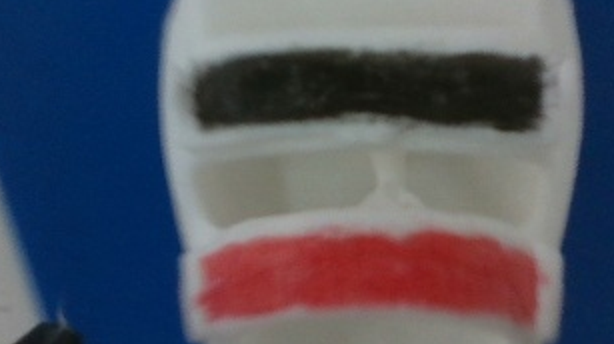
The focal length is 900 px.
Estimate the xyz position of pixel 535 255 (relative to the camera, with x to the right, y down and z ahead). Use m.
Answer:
(0.036, 0.013, 0.142)

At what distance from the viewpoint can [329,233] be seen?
10.7cm

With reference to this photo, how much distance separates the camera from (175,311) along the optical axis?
0.564ft

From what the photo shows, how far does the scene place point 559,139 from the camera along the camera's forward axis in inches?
5.57

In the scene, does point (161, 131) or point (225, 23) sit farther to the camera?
point (161, 131)

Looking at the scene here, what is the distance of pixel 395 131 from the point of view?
0.372ft

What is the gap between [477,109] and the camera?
113 mm

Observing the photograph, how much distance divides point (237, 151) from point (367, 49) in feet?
0.070

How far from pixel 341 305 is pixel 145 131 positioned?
0.069 m

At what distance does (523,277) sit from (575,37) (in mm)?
43

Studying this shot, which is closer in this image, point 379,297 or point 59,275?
point 379,297

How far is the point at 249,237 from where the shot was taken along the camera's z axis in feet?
0.363

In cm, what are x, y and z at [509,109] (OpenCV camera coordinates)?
(2.5, -0.8, 11.4)

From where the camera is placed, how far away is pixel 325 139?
114 millimetres

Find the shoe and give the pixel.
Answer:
(365,91)

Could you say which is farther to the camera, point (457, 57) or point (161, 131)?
point (161, 131)

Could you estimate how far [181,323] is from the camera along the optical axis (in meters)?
0.172
